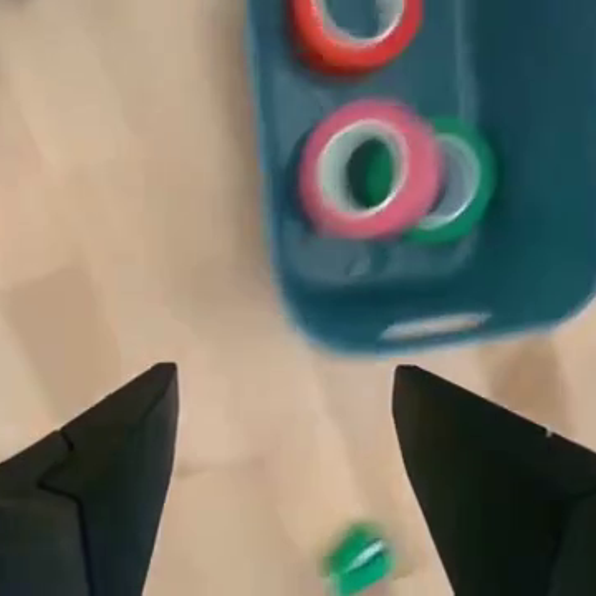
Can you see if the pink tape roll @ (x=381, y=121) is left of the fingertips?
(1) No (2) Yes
1
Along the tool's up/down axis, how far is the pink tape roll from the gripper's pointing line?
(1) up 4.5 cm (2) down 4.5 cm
1
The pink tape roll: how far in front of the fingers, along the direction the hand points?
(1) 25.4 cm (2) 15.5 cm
2
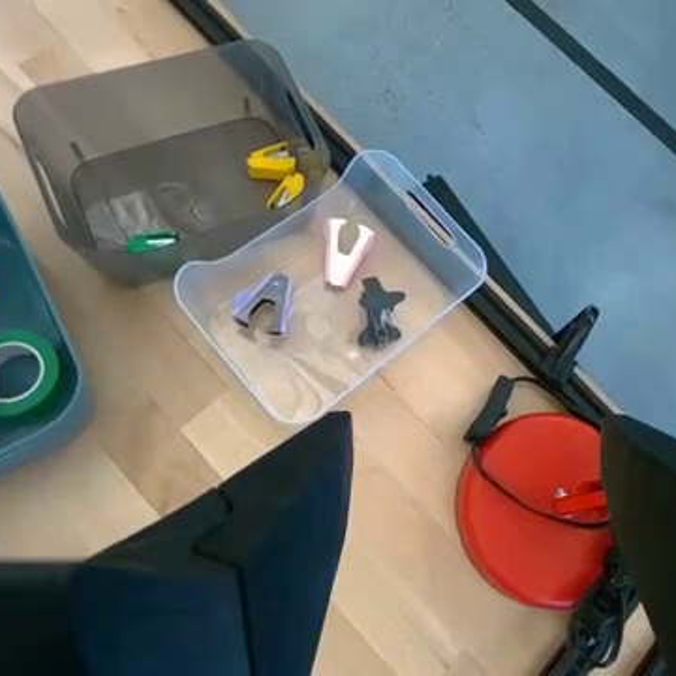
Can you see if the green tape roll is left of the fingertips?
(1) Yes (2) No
1
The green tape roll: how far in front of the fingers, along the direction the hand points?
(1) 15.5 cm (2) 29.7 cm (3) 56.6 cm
2
